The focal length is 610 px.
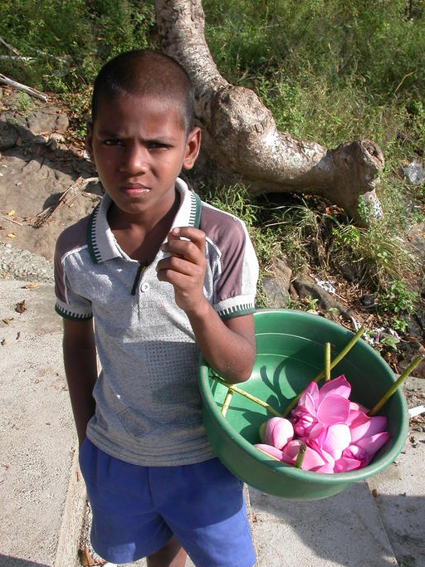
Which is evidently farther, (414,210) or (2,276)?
(414,210)

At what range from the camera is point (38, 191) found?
4345mm

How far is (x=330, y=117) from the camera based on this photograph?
5040mm

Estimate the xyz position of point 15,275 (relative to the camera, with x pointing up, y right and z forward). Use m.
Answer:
(0.05, -1.15, 3.57)

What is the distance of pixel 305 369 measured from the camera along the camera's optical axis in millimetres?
1564

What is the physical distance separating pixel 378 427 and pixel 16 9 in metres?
6.02

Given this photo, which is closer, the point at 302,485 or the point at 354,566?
the point at 302,485

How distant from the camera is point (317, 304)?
13.4 ft

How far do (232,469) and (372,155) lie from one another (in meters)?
3.16

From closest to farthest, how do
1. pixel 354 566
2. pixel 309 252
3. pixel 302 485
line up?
1. pixel 302 485
2. pixel 354 566
3. pixel 309 252

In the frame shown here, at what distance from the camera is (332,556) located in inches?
91.1

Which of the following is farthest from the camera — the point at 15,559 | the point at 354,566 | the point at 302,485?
the point at 354,566

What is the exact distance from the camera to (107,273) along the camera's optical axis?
1.37 meters

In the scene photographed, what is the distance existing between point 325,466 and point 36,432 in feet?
4.73

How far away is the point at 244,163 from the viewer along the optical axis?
13.7 feet

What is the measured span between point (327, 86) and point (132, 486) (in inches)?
188

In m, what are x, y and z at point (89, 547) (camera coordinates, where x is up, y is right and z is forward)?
(-0.94, -0.44, 2.17)

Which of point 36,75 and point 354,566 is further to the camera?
point 36,75

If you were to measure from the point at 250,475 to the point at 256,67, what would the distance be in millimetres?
5294

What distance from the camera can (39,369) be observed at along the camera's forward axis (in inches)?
106

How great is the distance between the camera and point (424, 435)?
310 cm

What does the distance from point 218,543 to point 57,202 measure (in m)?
3.25

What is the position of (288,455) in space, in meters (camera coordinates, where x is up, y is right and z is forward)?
(-0.36, 0.16, 1.29)
